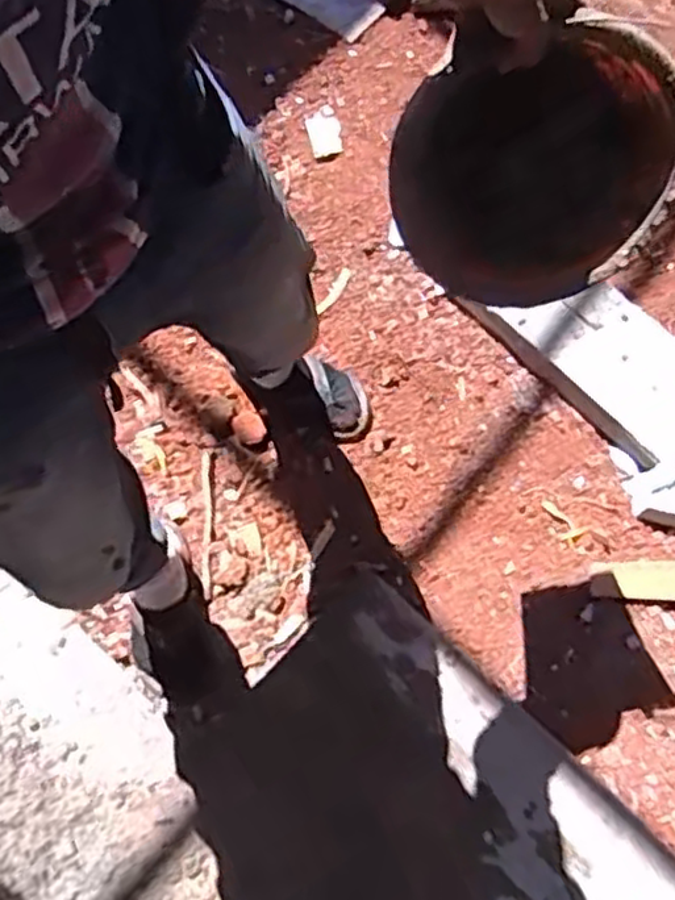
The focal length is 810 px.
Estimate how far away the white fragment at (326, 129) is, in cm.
164.8
